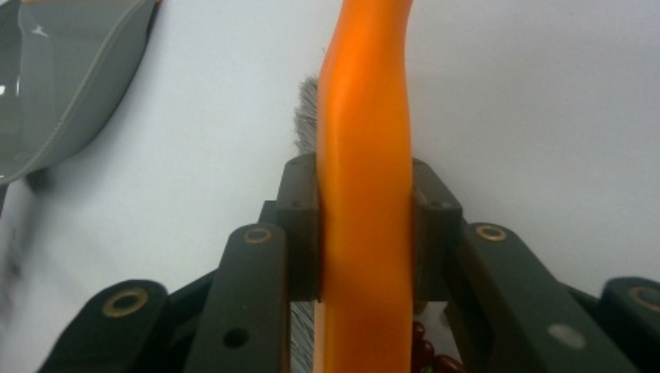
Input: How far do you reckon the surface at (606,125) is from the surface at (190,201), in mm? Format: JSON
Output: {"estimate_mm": 177}
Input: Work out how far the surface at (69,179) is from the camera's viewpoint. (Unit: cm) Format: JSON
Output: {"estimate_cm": 23.2}
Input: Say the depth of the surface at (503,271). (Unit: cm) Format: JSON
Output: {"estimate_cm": 6.0}
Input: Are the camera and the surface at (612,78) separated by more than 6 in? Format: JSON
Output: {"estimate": false}
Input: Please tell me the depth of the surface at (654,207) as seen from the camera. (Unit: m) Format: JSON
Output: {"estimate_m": 0.095}
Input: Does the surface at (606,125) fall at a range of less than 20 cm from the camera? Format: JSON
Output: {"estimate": true}
